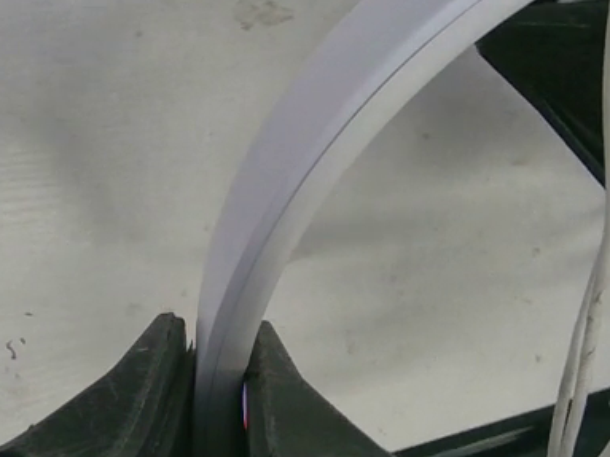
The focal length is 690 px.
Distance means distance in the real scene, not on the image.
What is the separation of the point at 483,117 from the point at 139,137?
0.503ft

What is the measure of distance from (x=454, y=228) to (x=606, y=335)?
149 millimetres

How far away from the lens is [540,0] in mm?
174

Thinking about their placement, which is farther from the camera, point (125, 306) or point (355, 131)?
point (125, 306)

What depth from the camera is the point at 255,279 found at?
0.100 m

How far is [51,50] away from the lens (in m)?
0.218

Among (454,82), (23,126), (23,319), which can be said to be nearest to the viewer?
(23,126)

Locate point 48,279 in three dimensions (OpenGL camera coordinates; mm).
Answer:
(-95, -19, -247)

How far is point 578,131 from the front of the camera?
19.0 cm

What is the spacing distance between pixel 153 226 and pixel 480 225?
0.159 meters

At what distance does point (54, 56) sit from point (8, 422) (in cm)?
14.4

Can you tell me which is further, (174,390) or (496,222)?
(496,222)

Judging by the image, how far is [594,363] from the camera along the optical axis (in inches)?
16.61

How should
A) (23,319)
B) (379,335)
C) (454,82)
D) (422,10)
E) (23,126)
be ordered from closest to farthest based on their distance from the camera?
1. (422,10)
2. (23,126)
3. (23,319)
4. (454,82)
5. (379,335)

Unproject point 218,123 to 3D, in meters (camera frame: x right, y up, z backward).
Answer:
(-0.032, 0.039, -0.255)

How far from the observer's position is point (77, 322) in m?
0.259

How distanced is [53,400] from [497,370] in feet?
0.775

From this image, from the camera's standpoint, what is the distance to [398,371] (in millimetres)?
349

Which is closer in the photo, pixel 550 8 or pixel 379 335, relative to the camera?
pixel 550 8

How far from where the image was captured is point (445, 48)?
0.089m

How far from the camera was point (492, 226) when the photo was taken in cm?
33.9

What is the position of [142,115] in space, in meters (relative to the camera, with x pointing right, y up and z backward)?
(-0.058, 0.040, -0.240)

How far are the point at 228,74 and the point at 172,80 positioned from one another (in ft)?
0.069
